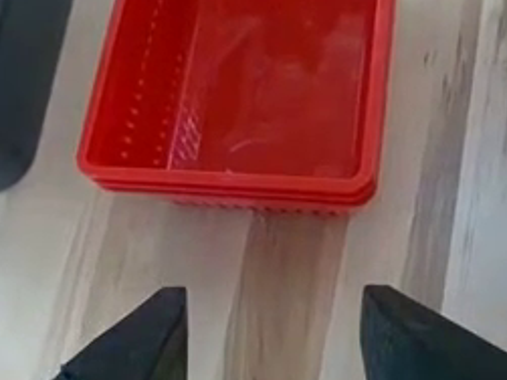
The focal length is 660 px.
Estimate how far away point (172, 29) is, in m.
0.31
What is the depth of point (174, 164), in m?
0.32
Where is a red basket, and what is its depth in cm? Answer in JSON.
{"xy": [243, 75], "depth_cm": 32.5}
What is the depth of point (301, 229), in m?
0.30
